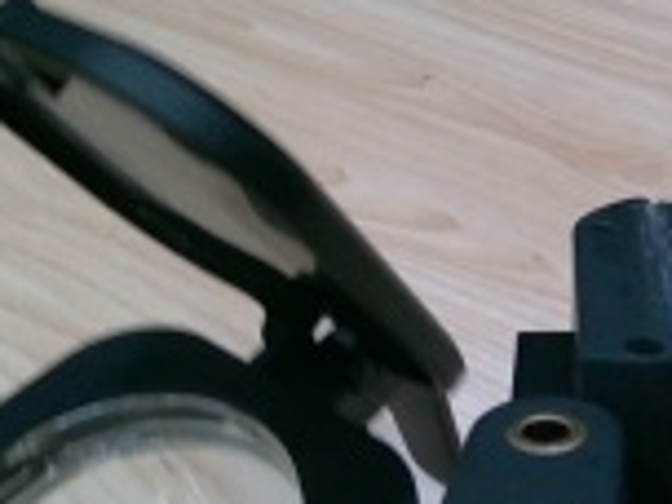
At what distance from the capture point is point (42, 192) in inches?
14.46

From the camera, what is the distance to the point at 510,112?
1.180ft

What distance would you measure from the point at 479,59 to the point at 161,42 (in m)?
0.140

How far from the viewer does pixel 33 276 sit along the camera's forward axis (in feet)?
1.088

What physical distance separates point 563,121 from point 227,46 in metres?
0.155

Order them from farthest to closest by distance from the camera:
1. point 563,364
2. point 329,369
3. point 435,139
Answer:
point 435,139 → point 329,369 → point 563,364

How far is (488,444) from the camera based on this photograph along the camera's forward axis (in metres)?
0.071

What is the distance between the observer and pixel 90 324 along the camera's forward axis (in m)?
0.308

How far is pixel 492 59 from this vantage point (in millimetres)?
389

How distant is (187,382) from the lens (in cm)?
16.8

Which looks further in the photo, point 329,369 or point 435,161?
point 435,161

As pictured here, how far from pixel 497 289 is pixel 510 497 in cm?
22.6

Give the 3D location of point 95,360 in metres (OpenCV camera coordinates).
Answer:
(-0.039, 0.018, 0.176)

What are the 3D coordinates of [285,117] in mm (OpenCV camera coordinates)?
(-17, -51, 380)

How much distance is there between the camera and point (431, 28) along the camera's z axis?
418mm

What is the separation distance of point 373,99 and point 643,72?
0.107 meters

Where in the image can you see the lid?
(156, 174)

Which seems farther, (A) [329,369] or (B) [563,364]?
(A) [329,369]
